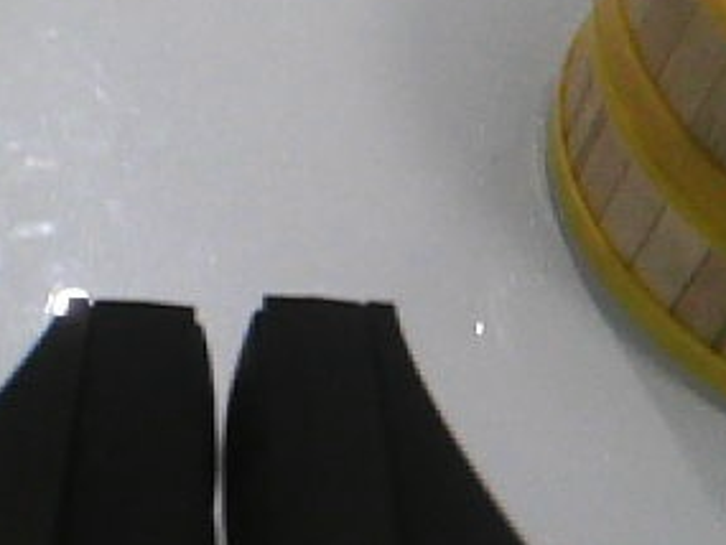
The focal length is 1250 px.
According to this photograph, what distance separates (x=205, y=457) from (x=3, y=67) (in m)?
0.36

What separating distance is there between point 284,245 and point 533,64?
127mm

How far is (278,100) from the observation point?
0.44 m

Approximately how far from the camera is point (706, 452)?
1.274 feet

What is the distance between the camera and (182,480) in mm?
91

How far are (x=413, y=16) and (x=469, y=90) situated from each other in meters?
0.04

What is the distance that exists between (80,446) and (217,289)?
300 mm

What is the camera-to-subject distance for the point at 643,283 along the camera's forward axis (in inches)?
15.63

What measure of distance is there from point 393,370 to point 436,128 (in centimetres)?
34.1

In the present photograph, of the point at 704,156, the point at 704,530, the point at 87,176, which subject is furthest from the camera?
the point at 87,176

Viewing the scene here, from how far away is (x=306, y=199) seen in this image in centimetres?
41.6

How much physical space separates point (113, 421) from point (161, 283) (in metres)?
0.30

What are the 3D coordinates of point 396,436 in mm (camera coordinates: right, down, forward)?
(2, 12, 99)

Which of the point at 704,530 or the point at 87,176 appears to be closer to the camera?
the point at 704,530

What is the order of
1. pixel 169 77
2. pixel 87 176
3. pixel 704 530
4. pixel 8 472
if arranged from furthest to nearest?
pixel 169 77 > pixel 87 176 > pixel 704 530 > pixel 8 472

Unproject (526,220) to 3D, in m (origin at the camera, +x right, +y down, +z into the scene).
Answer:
(0.054, -0.018, 0.425)

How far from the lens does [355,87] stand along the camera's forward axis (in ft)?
1.47

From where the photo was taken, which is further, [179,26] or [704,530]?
[179,26]

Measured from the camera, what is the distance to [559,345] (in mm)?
400

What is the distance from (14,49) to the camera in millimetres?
434

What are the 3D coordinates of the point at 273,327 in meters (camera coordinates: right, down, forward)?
(-0.008, 0.005, 0.111)

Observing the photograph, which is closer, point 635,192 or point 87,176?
point 635,192

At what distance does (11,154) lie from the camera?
40.8 cm
